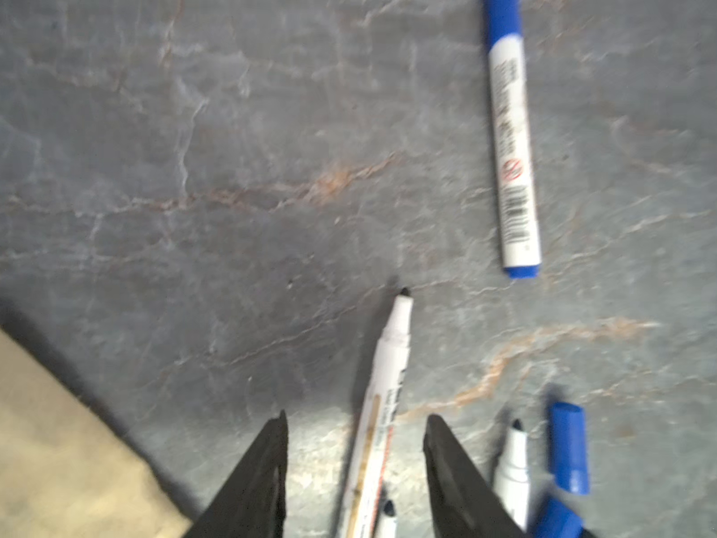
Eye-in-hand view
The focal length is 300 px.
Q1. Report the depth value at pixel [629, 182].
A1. 6.5 inches

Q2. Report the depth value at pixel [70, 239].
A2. 4.5 inches

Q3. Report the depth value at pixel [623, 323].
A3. 6.4 inches

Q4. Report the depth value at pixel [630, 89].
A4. 6.5 inches

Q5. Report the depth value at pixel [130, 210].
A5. 4.7 inches

